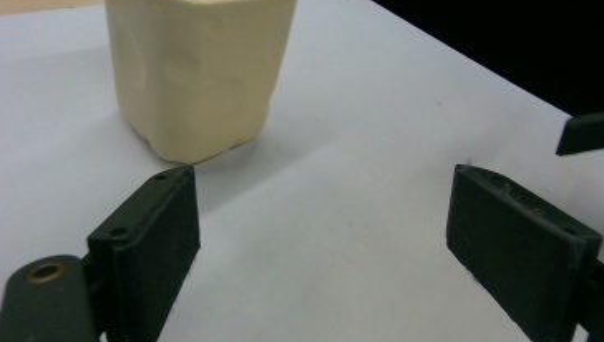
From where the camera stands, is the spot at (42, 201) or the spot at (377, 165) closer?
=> The spot at (42, 201) is closest.
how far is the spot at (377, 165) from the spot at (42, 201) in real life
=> Estimated: 0.222 m.
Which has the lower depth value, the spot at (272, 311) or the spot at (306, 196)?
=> It looks like the spot at (272, 311) is nearer.
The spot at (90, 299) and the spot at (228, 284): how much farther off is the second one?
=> Close to 0.131 m.
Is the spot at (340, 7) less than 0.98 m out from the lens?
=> yep
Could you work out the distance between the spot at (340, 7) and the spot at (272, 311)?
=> Close to 0.438 m.
